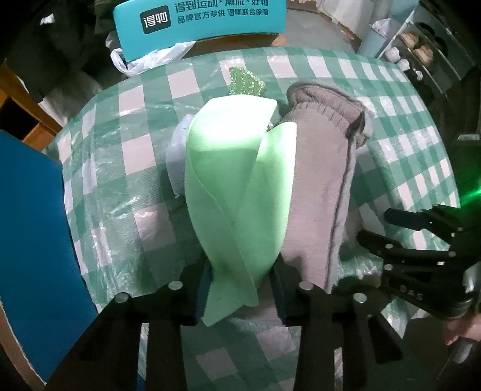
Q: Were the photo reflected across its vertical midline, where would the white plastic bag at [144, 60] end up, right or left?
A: right
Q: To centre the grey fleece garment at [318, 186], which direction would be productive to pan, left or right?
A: right
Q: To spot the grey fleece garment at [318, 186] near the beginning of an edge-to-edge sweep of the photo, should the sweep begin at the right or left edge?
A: right
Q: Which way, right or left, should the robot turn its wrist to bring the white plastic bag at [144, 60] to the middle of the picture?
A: left
